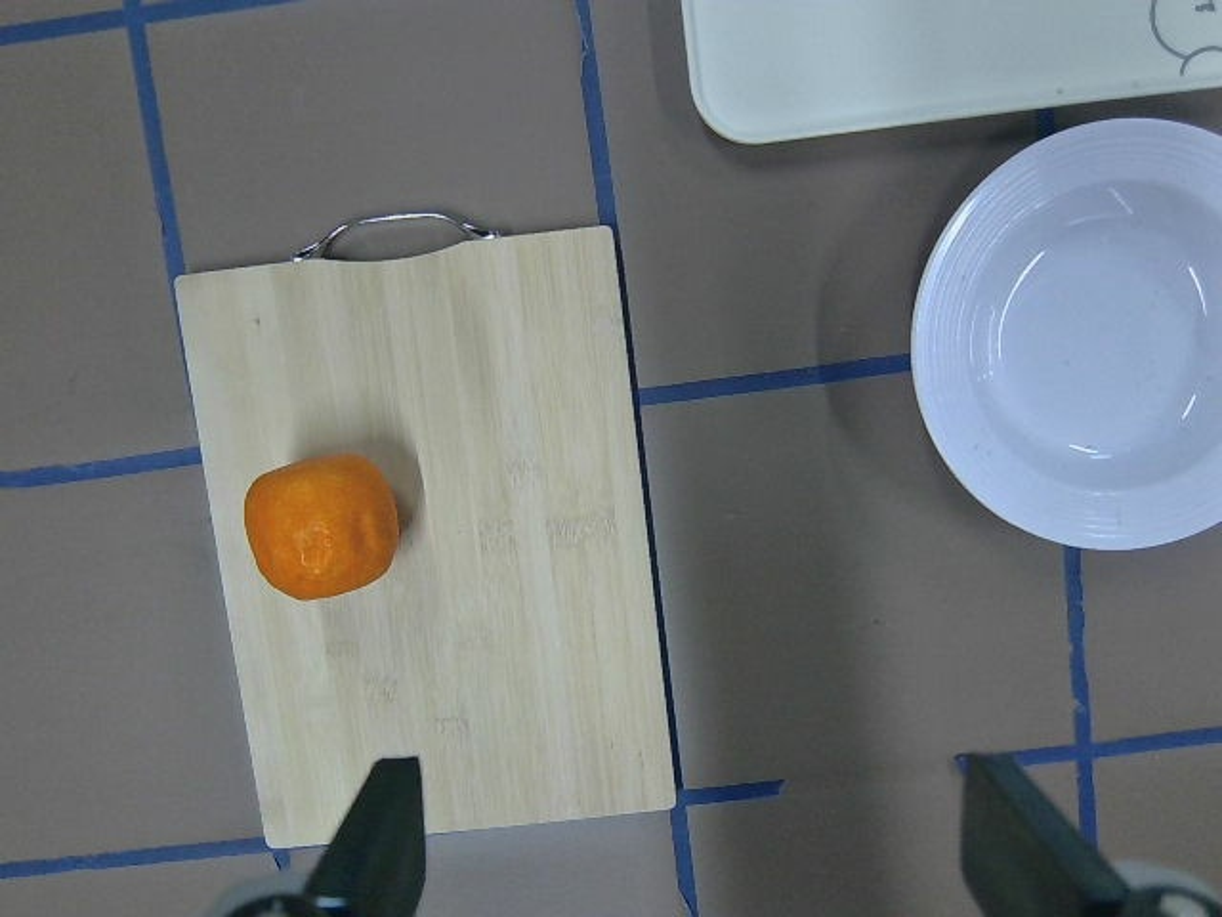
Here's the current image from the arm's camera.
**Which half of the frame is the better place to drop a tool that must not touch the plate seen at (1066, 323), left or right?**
left

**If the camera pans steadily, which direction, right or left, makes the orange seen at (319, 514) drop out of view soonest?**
right

